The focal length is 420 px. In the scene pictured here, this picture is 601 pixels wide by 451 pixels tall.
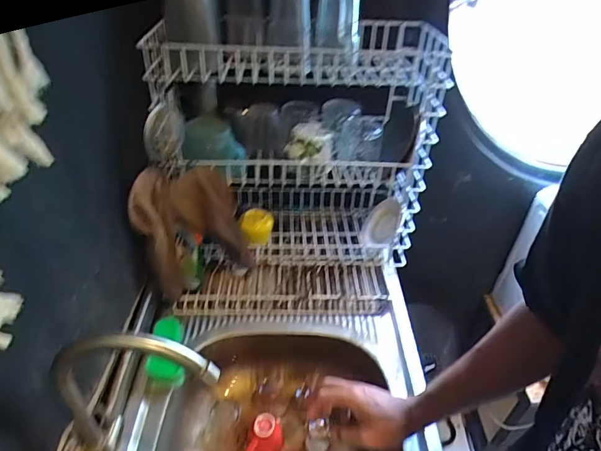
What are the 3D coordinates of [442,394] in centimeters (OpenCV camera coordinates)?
(17.0, 20.2, 49.7)

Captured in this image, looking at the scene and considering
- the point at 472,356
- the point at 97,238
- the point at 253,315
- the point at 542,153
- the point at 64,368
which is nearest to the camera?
the point at 64,368

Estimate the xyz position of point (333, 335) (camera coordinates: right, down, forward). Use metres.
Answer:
(0.061, 0.205, 0.780)

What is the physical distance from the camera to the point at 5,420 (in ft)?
1.324

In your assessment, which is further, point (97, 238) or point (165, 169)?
point (165, 169)

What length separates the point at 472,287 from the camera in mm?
1250

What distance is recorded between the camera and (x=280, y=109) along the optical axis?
2.789 feet

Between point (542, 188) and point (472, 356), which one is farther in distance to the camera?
point (542, 188)

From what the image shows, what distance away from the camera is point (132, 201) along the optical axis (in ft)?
2.111

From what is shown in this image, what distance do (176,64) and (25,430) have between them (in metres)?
0.490

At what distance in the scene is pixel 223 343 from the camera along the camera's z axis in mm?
766

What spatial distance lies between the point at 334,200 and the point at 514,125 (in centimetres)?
76.5

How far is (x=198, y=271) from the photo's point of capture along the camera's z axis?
0.770m

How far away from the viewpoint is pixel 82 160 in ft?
1.746

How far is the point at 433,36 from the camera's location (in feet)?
2.515

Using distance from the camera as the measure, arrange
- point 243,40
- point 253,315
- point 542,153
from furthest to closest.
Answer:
point 542,153, point 253,315, point 243,40

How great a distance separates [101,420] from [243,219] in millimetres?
470

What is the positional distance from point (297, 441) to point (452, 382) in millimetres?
378

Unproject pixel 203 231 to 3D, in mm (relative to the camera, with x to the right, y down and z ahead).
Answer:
(-179, 11, 771)

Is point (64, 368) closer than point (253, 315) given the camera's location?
Yes

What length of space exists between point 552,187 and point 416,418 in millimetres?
823

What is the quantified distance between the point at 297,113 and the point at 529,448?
662 millimetres

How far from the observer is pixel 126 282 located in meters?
0.667
